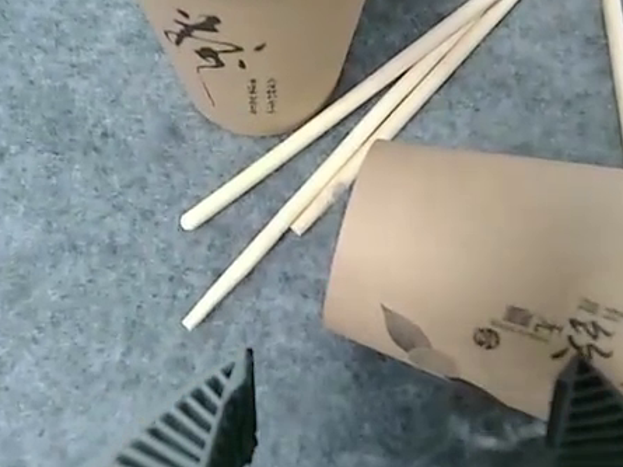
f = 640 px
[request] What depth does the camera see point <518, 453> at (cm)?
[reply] 17.4 cm.
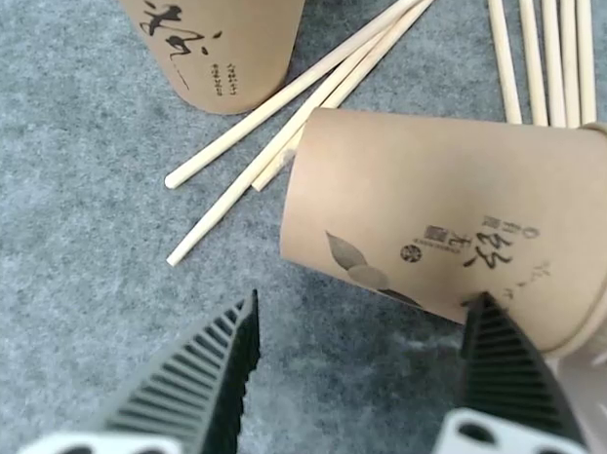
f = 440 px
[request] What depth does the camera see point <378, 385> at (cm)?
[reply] 15.6 cm.
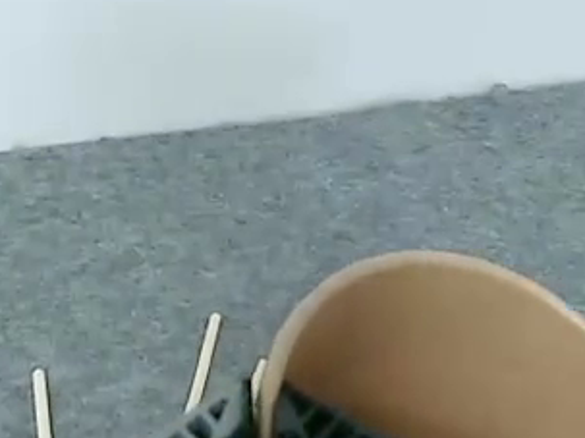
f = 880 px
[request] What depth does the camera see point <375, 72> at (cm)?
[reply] 53.6 cm.
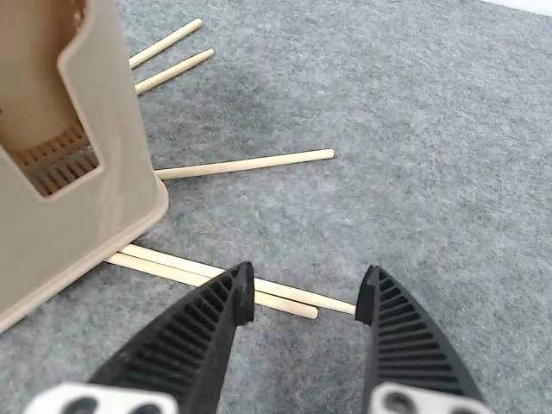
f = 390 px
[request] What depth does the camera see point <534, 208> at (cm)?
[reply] 22.7 cm.
